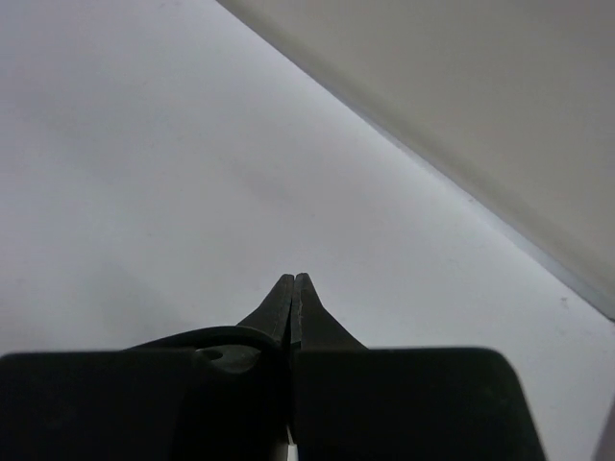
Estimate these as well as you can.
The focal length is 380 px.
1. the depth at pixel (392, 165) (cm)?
About 52.2 centimetres
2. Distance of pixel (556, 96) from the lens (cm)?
About 37.0 centimetres
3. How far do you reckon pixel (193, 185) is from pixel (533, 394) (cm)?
About 48.3 centimetres
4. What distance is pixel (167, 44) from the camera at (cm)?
About 51.2 centimetres
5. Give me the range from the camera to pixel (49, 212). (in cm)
About 41.5 centimetres
